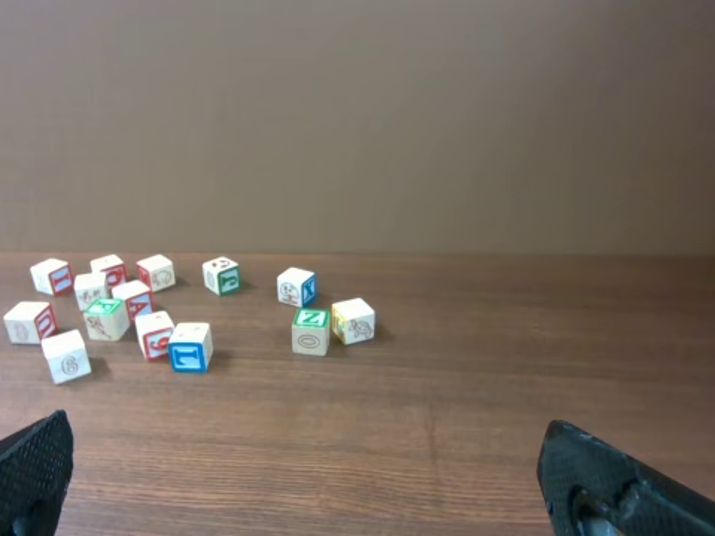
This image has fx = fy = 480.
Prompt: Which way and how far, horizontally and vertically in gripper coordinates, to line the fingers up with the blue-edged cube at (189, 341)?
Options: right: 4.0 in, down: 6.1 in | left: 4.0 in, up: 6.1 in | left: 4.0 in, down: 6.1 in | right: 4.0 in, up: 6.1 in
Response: left: 4.0 in, down: 6.1 in

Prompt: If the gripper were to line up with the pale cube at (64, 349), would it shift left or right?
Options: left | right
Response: left

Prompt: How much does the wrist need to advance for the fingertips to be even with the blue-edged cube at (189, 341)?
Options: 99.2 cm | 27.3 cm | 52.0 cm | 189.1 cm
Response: 27.3 cm

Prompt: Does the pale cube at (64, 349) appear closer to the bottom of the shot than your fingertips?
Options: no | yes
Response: no

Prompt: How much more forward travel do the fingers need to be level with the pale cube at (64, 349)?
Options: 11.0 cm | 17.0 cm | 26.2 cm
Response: 26.2 cm

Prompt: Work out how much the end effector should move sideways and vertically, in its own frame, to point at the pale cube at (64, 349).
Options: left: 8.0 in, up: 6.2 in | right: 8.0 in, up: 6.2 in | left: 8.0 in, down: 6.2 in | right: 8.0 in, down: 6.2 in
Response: left: 8.0 in, down: 6.2 in

